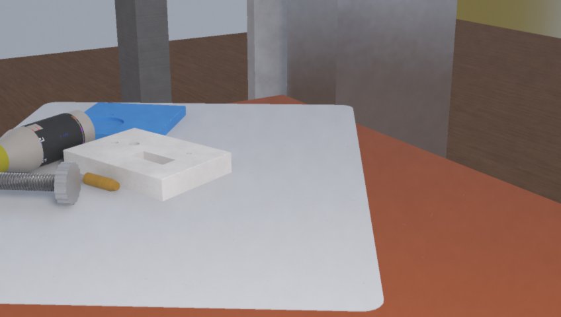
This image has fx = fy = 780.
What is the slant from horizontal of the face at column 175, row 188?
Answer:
90°
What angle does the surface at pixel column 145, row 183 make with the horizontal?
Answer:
90°
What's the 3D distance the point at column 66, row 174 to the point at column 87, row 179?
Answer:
57 millimetres
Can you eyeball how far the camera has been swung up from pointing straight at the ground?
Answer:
71°
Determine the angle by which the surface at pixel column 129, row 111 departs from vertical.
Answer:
90°
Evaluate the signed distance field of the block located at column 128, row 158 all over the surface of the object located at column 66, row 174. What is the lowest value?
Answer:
35 millimetres
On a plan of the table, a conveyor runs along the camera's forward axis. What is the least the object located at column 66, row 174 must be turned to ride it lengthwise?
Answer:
84°
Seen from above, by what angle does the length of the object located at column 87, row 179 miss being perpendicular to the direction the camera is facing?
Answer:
34°
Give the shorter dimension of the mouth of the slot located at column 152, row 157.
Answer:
17 millimetres
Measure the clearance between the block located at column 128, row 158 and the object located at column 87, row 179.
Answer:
5 millimetres
